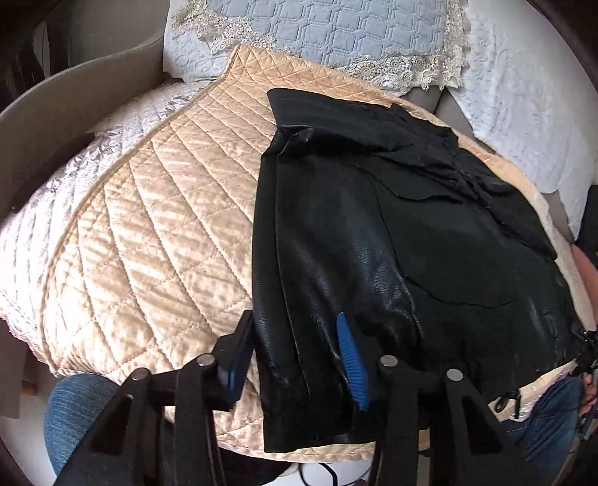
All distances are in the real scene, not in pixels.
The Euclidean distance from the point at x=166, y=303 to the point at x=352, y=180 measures 17 cm.
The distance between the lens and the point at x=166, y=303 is 11 cm.
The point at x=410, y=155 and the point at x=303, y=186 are 19 cm apart.
